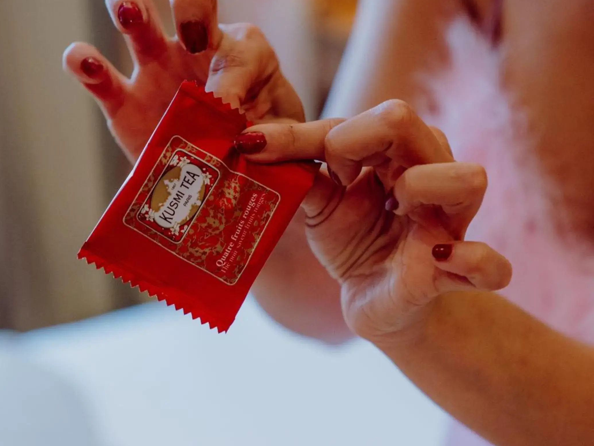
<question>Depth reading at the red tea sachet located at (198, 211) (millimetres)?</question>
<answer>445</answer>
<question>Is point (440, 263) in excess of 680 mm from the lens?</question>
<answer>No.</answer>
<question>the depth at point (257, 229) (millimetres)?</question>
<answer>447</answer>
<question>So is point (385, 236) further from the camera than 280 mm, would you say?</question>
<answer>Yes.</answer>
<question>What's the camera's distance to point (167, 281) (millimetres)?</question>
<answer>449</answer>
